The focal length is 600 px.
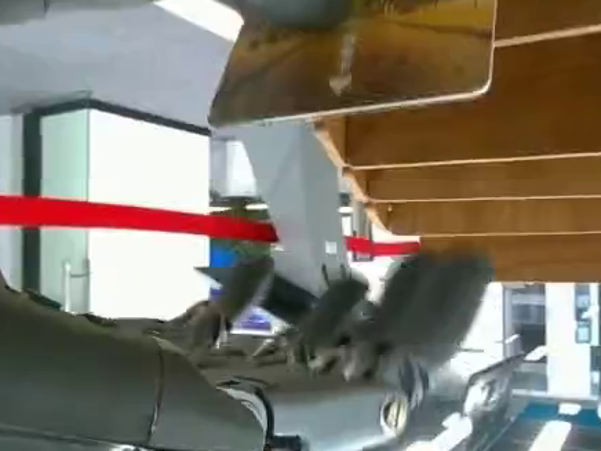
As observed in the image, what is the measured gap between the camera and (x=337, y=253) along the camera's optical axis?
1.496 meters

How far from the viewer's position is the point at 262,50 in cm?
12.6

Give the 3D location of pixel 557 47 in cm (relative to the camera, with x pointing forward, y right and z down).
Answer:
(17.8, 8.0, -5.5)

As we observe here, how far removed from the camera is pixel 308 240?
141.0 centimetres

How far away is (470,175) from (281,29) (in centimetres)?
10.6

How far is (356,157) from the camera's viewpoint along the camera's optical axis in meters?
0.202

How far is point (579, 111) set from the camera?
6.71 inches

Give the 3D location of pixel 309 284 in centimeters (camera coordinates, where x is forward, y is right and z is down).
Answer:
(140.7, 2.5, 14.0)

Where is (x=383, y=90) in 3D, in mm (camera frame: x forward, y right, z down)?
(106, 15, -24)

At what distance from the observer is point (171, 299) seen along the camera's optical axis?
12.586 ft

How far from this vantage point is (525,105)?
0.178 meters

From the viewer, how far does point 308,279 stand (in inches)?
55.44

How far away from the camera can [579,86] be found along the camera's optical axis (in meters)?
0.172
